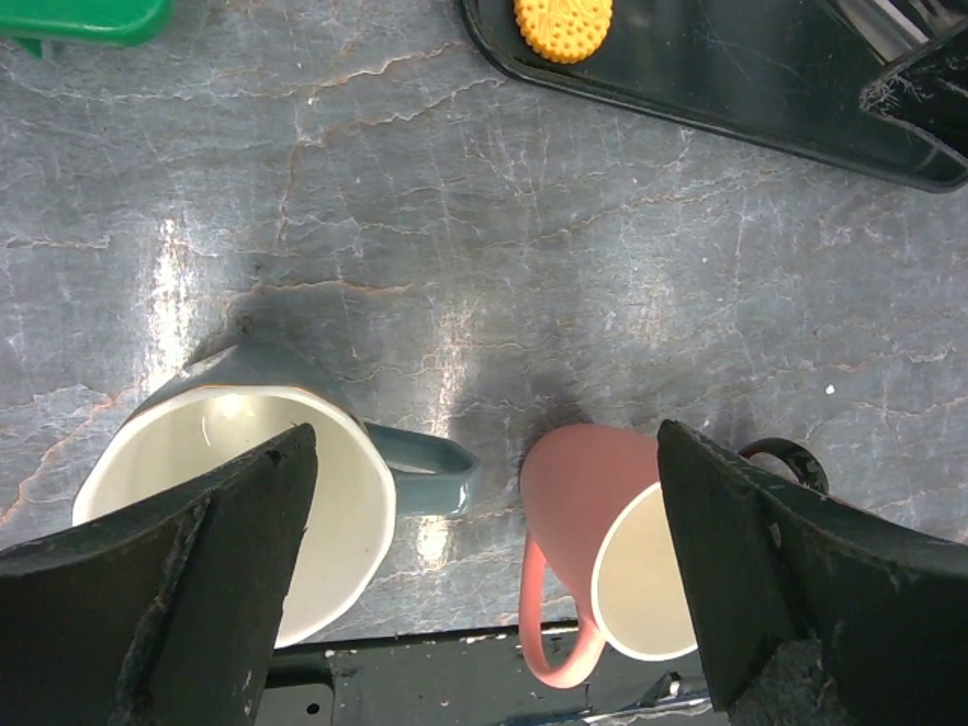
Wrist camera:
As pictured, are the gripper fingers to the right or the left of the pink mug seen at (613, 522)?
left
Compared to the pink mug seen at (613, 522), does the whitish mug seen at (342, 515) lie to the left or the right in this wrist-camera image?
left
